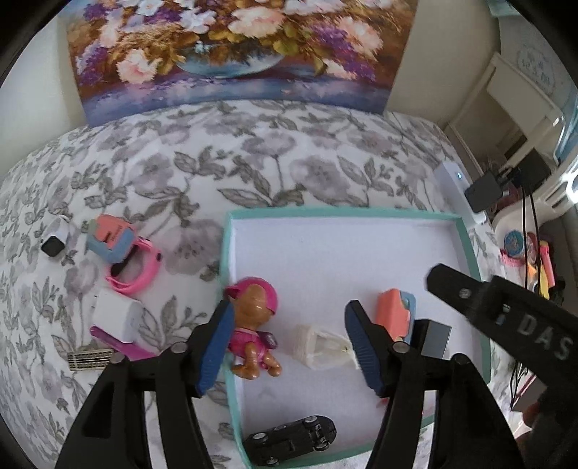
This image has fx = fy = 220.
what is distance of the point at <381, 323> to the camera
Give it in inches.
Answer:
Roughly 7.3 inches.
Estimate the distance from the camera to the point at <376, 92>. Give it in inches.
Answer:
Roughly 11.9 inches.
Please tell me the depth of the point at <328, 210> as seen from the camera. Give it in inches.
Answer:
Roughly 8.3 inches.
